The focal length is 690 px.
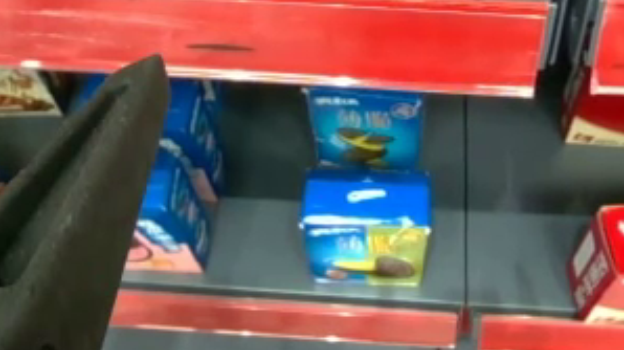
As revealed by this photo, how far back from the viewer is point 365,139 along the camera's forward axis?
22.47 inches

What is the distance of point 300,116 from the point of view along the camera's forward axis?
2.241 ft

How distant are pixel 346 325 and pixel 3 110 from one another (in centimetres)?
38.6

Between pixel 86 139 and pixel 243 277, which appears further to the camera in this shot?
pixel 243 277

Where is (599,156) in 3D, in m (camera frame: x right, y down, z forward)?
(0.280, -0.017, 0.640)

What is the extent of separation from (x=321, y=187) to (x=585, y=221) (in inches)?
10.25

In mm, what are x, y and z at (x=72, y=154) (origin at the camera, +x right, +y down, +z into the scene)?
(-34, -3, 102)

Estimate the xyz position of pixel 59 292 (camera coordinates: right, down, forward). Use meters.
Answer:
(-0.030, 0.014, 0.088)

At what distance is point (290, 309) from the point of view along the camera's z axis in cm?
62.2

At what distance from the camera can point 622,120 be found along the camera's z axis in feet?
2.01

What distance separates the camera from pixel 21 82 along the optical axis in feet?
2.15

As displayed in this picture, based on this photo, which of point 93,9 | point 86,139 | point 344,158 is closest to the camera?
point 86,139

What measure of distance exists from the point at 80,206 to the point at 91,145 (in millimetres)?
13

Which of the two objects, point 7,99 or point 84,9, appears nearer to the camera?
point 84,9

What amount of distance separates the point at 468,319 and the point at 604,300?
0.13 m

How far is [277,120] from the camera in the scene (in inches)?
26.87

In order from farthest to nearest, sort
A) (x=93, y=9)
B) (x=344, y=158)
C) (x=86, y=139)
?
1. (x=344, y=158)
2. (x=93, y=9)
3. (x=86, y=139)

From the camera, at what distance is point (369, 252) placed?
0.55 meters

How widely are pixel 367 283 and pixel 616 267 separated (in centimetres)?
21.1

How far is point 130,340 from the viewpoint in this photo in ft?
3.21

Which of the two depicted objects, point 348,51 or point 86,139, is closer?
point 86,139

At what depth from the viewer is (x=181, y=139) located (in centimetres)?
54.6

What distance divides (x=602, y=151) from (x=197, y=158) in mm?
379
